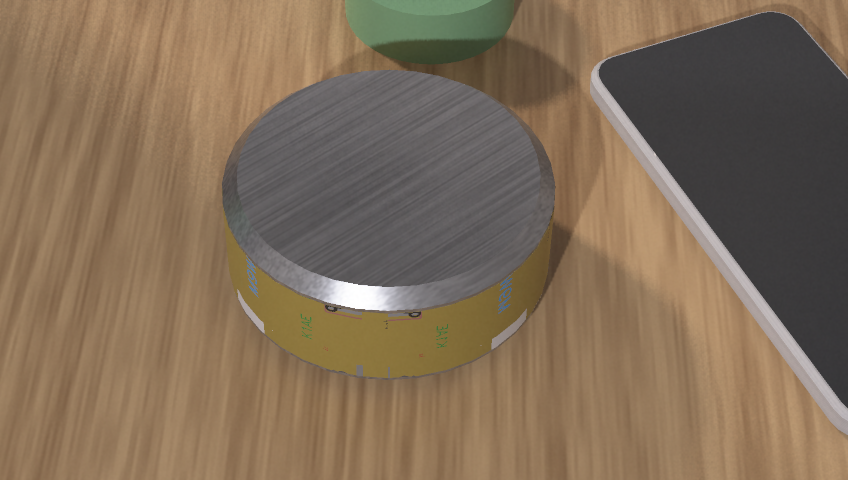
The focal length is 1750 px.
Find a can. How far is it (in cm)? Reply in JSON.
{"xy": [388, 223], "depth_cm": 43.2}
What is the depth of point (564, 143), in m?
0.50
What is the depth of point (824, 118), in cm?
49.8
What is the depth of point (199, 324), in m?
0.46
